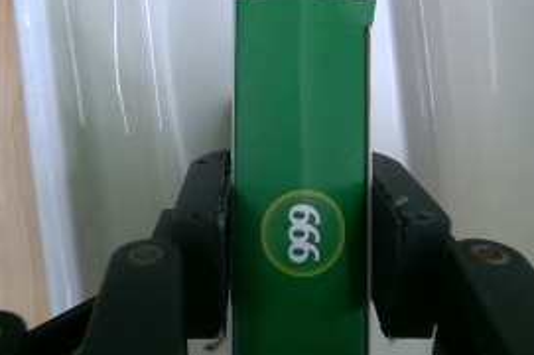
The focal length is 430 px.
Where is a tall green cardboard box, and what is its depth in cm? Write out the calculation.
Pixel: (300, 304)
Opposite edges: (235, 194), (365, 196)
Size in pixels = √((365 - 235)² + (196 - 194)²) = 130 px
Actual size ≈ 2.6 cm
Distance from the camera = focal length × actual size / size in pixels = 430 × 2.6 / 130 = 8.6 cm
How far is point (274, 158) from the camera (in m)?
0.084
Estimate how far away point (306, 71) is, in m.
0.083
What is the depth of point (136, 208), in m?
0.220
